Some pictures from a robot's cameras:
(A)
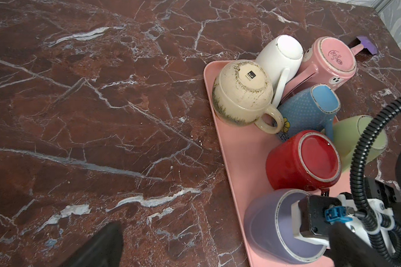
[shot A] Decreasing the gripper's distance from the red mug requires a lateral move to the right.
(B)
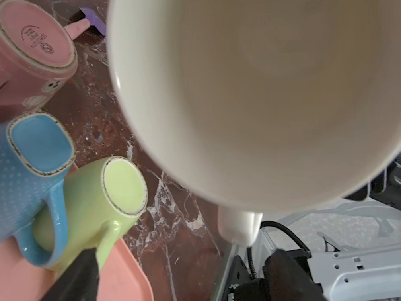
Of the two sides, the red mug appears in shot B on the left.
